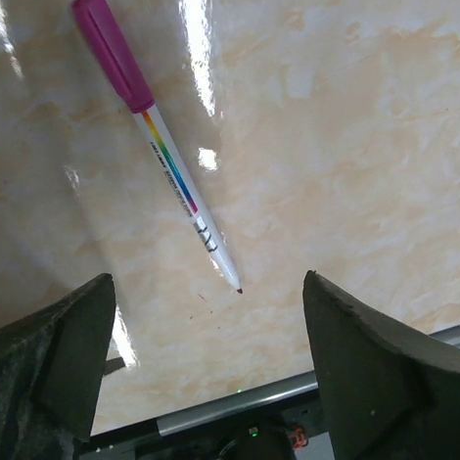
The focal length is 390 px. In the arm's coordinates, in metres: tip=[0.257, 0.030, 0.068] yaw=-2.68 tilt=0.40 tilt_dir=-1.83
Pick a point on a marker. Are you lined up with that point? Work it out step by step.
Marker: pixel (98, 24)
Where the gripper would land: (182, 208)
Error right in the image ≈ -0.030 m
Error up in the image ≈ 0.084 m
Image right, in the arm's axes = (cos(yaw), sin(yaw)) = (cos(-2.68), sin(-2.68)) = (-0.895, -0.445)
Image up, in the arm's axes = (-sin(yaw), cos(yaw)) = (0.445, -0.895)
Move = error right × image right + error up × image up = -0.030 × (-0.895, -0.445) + 0.084 × (0.445, -0.895) = (0.064, -0.062) m
Goal = tip + move = (0.257, 0.030) + (0.064, -0.062) = (0.321, -0.032) m
Distance to move = √(0.064² + (-0.062)²) = 0.089 m
Lined up (within 0.02 m)? 0.089 ≥ 0.02, so no
